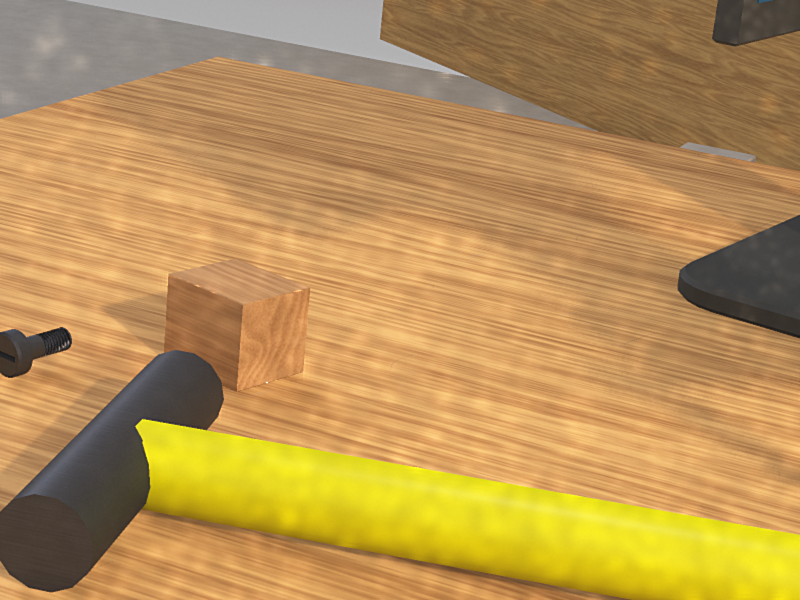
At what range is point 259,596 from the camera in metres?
0.48

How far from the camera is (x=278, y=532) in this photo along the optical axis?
0.50 metres

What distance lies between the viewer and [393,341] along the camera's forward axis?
666 mm

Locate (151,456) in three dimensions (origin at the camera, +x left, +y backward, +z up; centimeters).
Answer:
(6.7, -50.3, -4.2)

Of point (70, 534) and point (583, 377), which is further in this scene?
point (583, 377)

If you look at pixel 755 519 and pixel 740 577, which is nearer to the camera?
pixel 740 577

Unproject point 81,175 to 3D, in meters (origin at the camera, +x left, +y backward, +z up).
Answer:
(0.142, -0.828, 0.055)

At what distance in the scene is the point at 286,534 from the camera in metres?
0.50

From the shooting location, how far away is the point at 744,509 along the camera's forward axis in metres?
0.56

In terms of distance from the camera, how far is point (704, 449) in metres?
0.60

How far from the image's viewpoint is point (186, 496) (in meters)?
0.50

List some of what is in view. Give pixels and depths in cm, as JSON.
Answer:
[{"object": "block", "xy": [238, 321], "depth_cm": 59.9}]

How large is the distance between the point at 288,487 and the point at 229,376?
0.12 metres

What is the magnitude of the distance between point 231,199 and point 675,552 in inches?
15.02

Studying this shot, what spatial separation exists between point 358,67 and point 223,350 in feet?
16.08

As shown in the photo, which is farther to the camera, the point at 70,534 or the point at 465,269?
the point at 465,269

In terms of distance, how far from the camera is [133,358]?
2.054 feet

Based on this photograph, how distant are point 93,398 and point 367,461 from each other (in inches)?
4.93
